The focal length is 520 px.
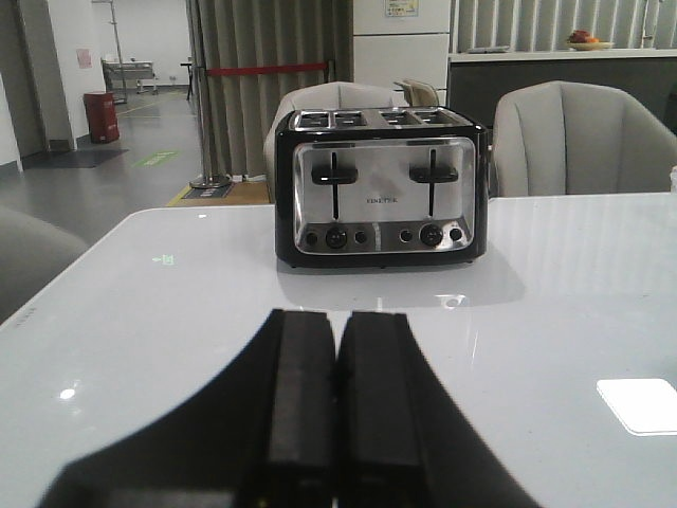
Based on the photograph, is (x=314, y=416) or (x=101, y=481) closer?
(x=101, y=481)

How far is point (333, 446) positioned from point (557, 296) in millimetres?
553

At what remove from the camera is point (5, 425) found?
1.297ft

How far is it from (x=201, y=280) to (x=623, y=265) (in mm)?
523

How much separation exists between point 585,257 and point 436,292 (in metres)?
0.229

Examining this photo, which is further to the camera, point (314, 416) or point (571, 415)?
point (571, 415)

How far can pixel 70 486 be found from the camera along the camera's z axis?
0.061 m

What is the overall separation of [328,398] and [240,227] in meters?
0.748

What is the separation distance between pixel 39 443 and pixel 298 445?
1.264ft

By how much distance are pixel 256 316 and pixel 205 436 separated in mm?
482

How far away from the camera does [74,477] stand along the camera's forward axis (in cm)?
6.2

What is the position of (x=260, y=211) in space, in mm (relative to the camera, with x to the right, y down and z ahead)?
(-137, -33, 900)

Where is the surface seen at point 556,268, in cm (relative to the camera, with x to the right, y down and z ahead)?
(27.0, 4.7, 64.7)

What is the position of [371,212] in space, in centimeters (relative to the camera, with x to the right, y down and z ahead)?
(3.9, -2.2, 62.4)

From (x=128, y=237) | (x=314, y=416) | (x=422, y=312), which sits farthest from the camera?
(x=128, y=237)

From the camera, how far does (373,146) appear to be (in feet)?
1.962

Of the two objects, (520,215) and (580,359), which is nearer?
(580,359)

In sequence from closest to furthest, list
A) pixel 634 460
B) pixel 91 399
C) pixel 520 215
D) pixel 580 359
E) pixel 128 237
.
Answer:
pixel 634 460, pixel 91 399, pixel 580 359, pixel 128 237, pixel 520 215

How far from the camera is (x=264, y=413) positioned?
0.263 feet

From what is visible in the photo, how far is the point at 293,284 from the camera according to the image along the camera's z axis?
0.620 m

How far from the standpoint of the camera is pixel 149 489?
0.199 feet

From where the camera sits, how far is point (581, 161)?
1.400 m

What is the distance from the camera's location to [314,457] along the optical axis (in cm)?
7.4
